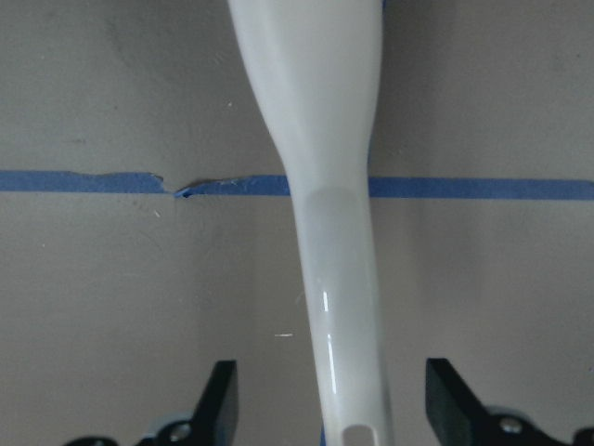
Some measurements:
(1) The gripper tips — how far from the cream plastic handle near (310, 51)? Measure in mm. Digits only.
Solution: 115
